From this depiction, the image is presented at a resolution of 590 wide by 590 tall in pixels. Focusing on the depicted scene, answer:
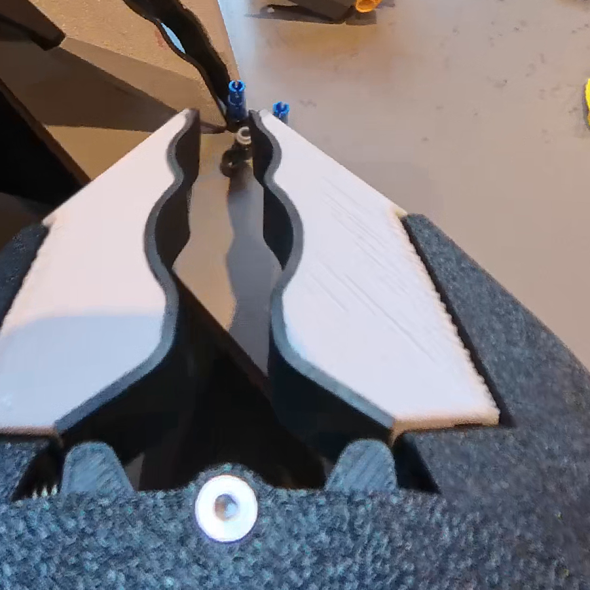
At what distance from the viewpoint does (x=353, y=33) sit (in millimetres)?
195

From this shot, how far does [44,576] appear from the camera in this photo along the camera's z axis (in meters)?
0.052

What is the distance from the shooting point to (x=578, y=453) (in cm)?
7.1

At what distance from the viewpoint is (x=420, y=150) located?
0.185 m

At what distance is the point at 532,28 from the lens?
20.4cm

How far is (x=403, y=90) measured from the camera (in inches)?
7.52

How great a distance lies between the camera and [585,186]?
0.620 ft

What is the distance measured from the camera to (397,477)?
66 millimetres
